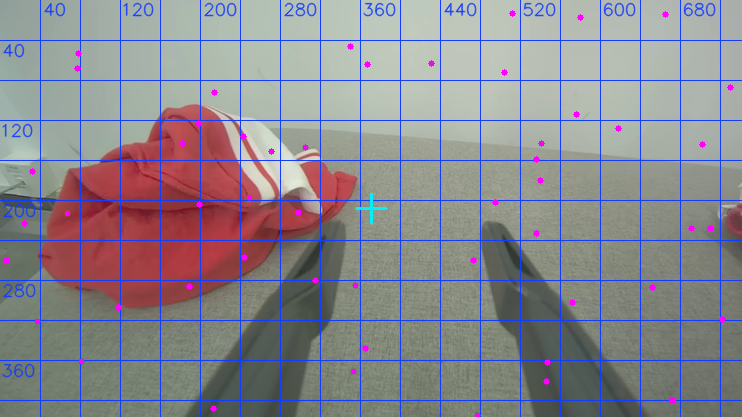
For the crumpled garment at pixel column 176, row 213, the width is 10 cm.
